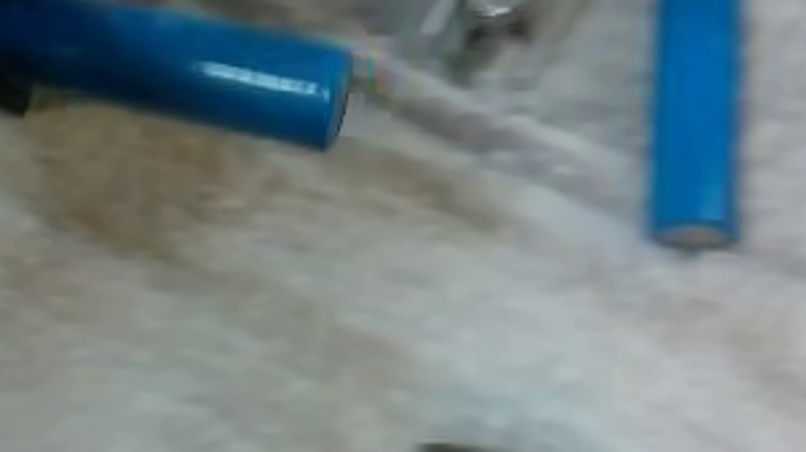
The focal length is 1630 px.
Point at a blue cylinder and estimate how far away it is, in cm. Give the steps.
Pixel: (156, 60)
Opposite edges: (148, 110), (169, 10)
Size in pixels = √((169 - 148)² + (110 - 10)²) = 102 px
Real size ≈ 1.7 cm
Distance from the camera = focal length × real size / size in pixels = 1630 × 1.7 / 102 = 27.2 cm
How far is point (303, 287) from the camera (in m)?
0.374
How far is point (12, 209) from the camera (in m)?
0.397
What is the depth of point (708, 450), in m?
0.344
